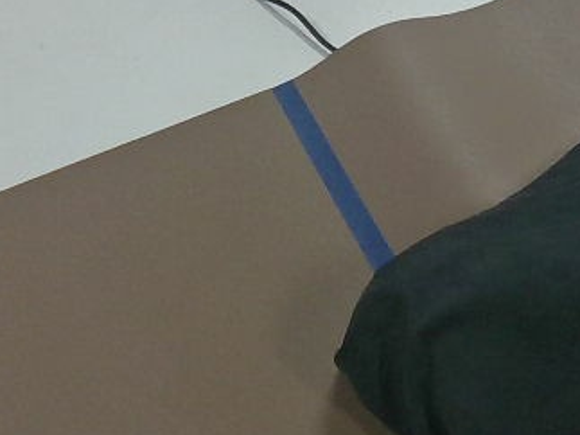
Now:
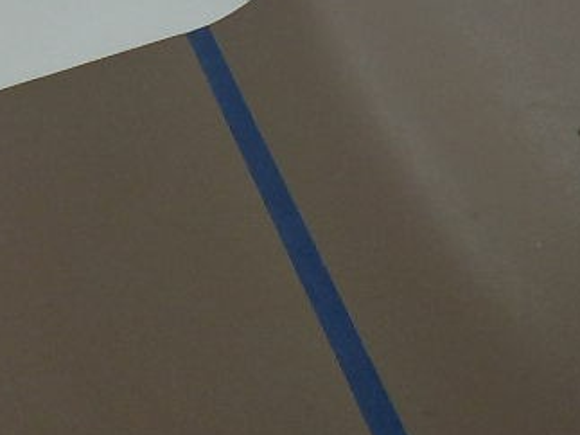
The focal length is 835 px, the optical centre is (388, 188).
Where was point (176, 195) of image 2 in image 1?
[279, 246]
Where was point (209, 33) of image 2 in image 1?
[293, 87]
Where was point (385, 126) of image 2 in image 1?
[469, 170]
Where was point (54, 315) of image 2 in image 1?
[176, 367]
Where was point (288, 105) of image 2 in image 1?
[375, 154]
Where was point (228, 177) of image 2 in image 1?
[326, 226]
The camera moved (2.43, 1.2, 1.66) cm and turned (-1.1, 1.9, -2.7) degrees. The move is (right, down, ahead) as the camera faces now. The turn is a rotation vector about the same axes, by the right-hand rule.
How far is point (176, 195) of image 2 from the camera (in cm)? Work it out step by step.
In image 1: (279, 246)
Lens distortion: small
Without the rotation = (279, 246) rotated by (1.1, -1.9, 2.7) degrees = (249, 224)
Disparity in x = 249 - 176 = 73 px
Pixels from centre = 249 - 388 = -139 px
Depth = (focal length * move right - pixels from centre * move ahead) / disparity = (835 * 2.43 - (-139) * 1.66) / 73 = (2029.05 - (-230.74)) / 73 = 2259.79 / 73 = 31.0 cm
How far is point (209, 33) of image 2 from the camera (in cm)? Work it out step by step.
In image 1: (293, 87)
Lens distortion: small
Without the rotation = (293, 87) rotated by (1.1, -1.9, 2.7) degrees = (270, 65)
Disparity in x = 270 - 209 = 61 px
Pixels from centre = 270 - 388 = -118 px
Depth = (focal length * move right - pixels from centre * move ahead) / disparity = (835 * 2.43 - (-118) * 1.66) / 61 = (2029.05 - (-195.88)) / 61 = 2224.93 / 61 = 36.5 cm
